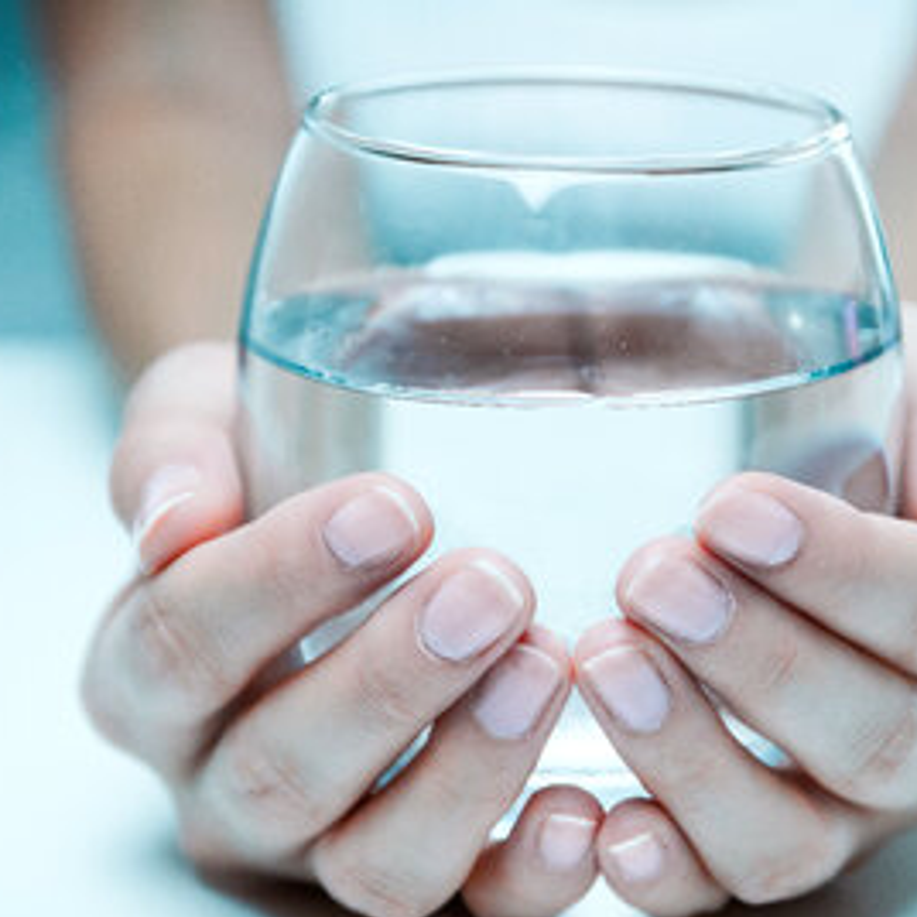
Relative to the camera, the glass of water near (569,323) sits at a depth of three hundred sixty-five millimetres.
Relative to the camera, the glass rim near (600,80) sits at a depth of three hundred eighty-nine millimetres.
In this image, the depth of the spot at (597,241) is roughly three hundred sixty-one millimetres.
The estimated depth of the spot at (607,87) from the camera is three hundred eighty-nine millimetres.
